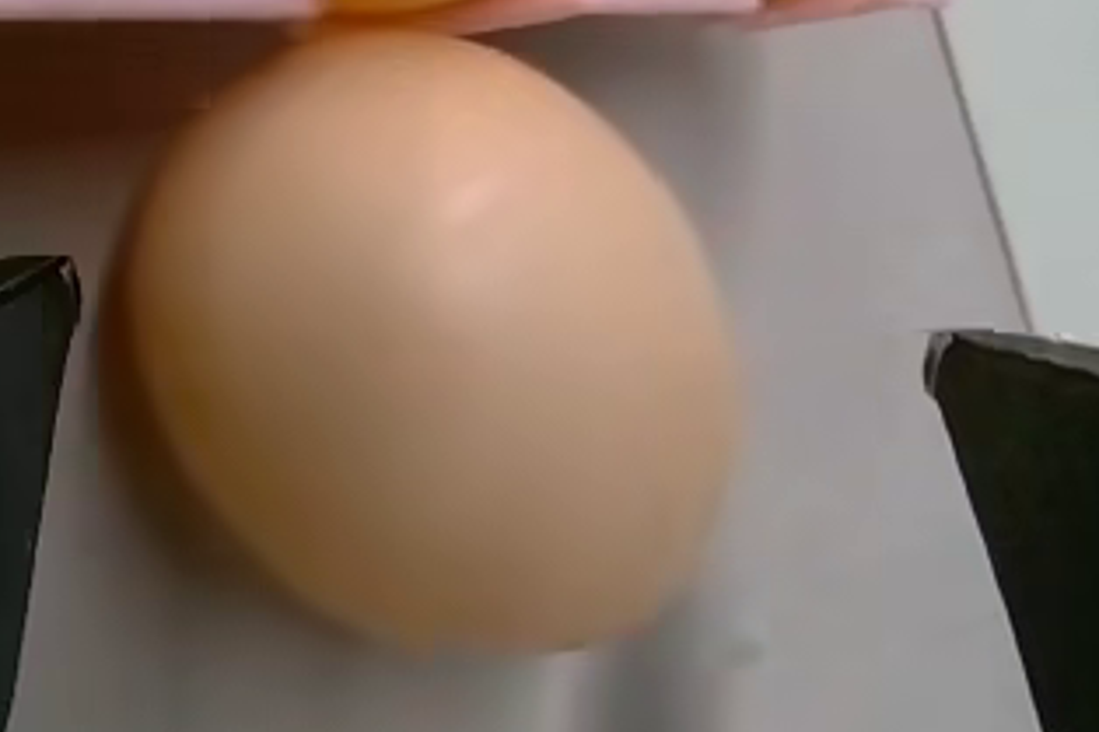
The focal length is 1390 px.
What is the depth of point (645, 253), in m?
0.10
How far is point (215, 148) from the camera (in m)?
0.10
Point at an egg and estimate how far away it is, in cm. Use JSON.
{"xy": [428, 330], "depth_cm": 8.8}
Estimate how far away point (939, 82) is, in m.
0.20
